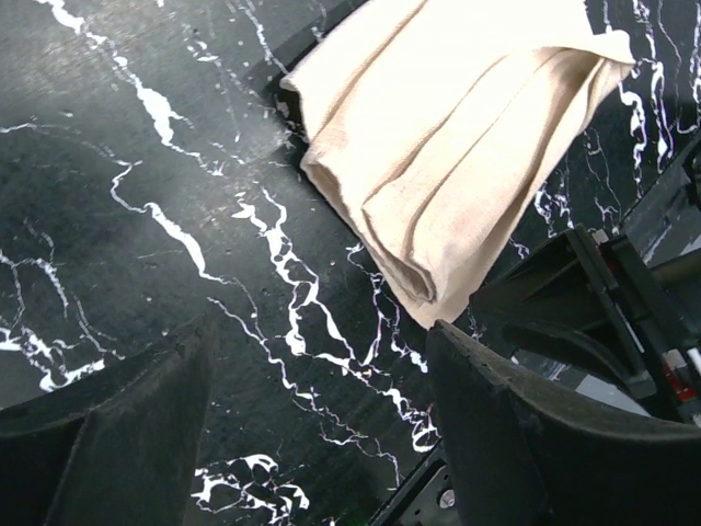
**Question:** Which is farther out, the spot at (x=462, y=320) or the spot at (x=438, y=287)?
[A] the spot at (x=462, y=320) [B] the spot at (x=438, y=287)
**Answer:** A

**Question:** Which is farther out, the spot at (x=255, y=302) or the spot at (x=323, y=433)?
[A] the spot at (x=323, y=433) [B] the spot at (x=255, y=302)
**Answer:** A

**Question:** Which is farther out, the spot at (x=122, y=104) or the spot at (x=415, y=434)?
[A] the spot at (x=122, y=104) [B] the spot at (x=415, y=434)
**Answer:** B

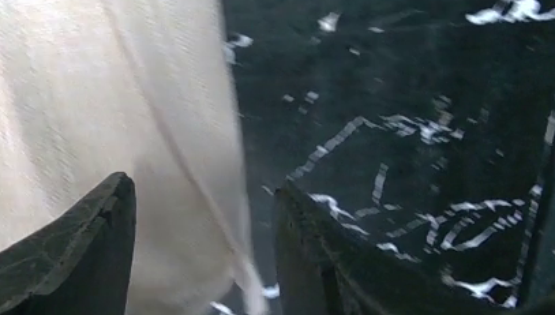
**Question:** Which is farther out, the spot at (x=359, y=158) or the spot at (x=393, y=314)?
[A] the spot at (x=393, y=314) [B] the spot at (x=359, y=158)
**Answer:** B

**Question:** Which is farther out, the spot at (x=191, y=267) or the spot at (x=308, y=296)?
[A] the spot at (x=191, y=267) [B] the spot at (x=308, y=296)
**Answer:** A

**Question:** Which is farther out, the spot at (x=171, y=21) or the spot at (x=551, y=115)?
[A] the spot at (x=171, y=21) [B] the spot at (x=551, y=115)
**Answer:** B

